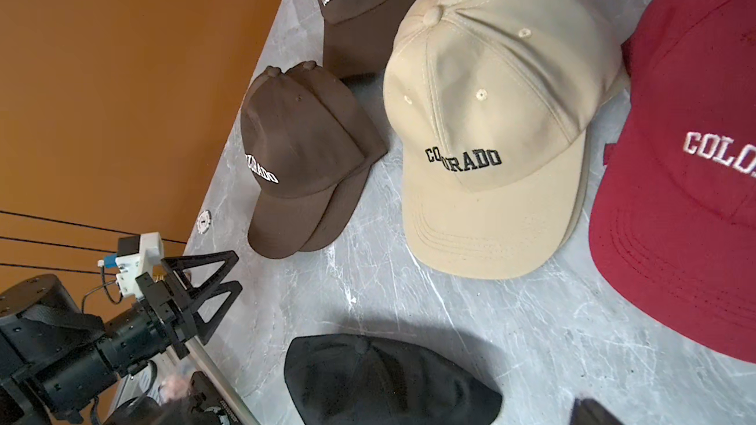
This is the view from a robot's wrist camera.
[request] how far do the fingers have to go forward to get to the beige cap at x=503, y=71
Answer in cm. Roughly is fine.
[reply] about 25 cm
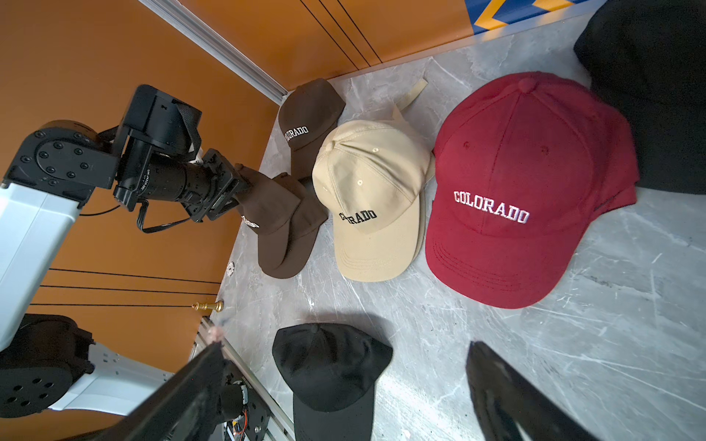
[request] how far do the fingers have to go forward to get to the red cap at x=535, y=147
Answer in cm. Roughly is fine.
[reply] about 17 cm
